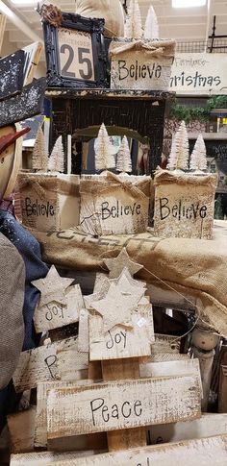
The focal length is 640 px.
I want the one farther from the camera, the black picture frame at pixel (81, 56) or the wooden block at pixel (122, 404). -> the black picture frame
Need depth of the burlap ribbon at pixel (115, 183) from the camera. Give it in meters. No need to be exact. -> 1.6m
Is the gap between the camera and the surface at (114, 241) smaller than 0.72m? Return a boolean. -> false
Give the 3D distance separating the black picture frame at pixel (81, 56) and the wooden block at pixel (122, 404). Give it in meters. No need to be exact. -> 1.0m
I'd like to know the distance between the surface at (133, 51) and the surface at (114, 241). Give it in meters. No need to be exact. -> 0.6m
